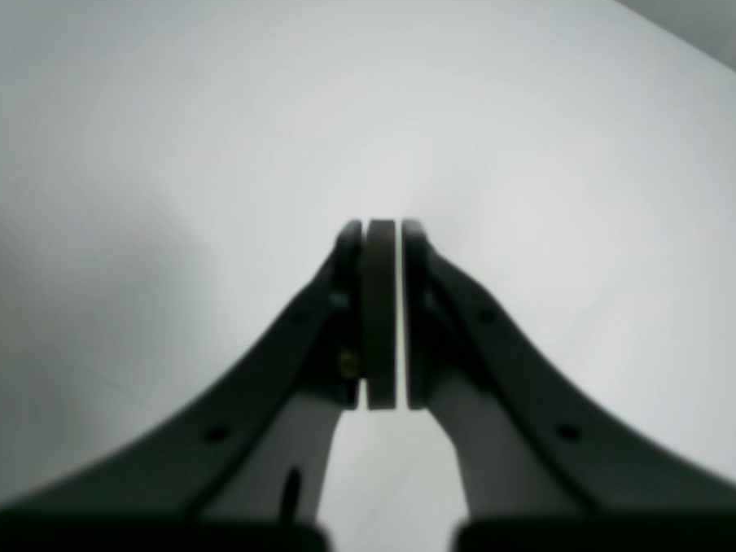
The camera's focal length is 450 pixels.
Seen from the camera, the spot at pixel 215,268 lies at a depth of 281 millimetres.
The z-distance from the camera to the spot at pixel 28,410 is 235 millimetres.
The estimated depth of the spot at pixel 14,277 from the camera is 260 millimetres.
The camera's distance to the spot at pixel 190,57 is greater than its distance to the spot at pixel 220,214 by 50 millimetres.
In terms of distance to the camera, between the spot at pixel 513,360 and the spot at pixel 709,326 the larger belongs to the spot at pixel 709,326.
